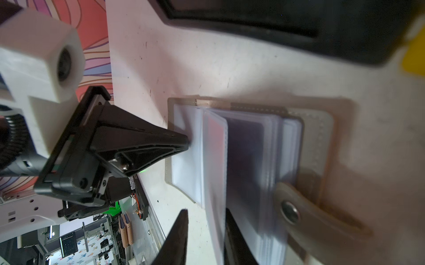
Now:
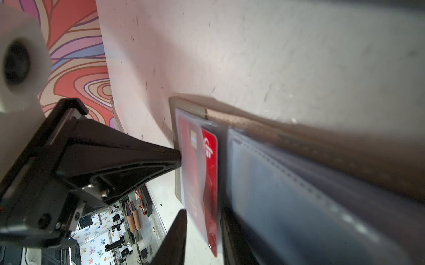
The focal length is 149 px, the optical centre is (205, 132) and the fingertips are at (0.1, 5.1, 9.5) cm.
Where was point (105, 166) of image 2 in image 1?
[126, 145]
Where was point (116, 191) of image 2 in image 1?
[134, 166]
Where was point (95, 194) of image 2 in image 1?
[118, 166]
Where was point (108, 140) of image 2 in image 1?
[128, 124]
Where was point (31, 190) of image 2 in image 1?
[73, 159]
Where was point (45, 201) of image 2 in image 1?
[83, 168]
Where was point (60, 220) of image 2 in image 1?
[93, 185]
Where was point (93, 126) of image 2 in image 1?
[116, 111]
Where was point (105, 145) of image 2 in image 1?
[126, 128]
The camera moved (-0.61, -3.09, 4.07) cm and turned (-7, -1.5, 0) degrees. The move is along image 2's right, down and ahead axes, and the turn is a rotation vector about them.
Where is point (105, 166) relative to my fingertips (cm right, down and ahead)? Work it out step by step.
In image 1: (126, 145)
Lens distortion: small
With the camera's turn undone = (126, 145) rotated by (7, 1.5, 0) degrees = (131, 127)
Parallax in y = 127 − 166 = -39 px
Pixels from centre = 127 − 132 = -5 px
Depth = (focal length × move down − pixels from centre × move ahead) / parallax = (149 × (-3.09) − (-5) × 4.07) / (-39) = (-460.41 − (-20.35)) / (-39) = -440.06 / (-39) = 11.3 cm
Right of the camera ≈ -7.6 cm
Down from the camera ≈ 2.4 cm
From the fingertips = (right, down, depth) − fingertips = (-7.6, 2.4, 11.3) − (0.1, 5.1, 9.5) = (-7.7, -2.7, 1.8) cm
Would the fingertips close on that exact spot? no
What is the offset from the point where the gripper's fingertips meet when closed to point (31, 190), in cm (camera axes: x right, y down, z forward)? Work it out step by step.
In image 1: (73, 159)
Lens distortion: small
With the camera's turn undone = (73, 159) rotated by (7, 1.5, 0) degrees = (82, 140)
Parallax in x = 82 − 31 = 51 px
Pixels from centre = 82 − 205 = -123 px
Depth = (focal length × move right − pixels from centre × move ahead) / parallax = (149 × (-0.61) − (-123) × 4.07) / 51 = (-90.89 − (-500.61)) / 51 = 409.72 / 51 = 8.0 cm
Right of the camera ≈ -9.4 cm
Down from the camera ≈ 2.9 cm
From the fingertips = (right, down, depth) − fingertips = (-9.4, 2.9, 8.0) − (0.1, 5.1, 9.5) = (-9.5, -2.2, -1.5) cm
Would the fingertips close on that exact spot? no
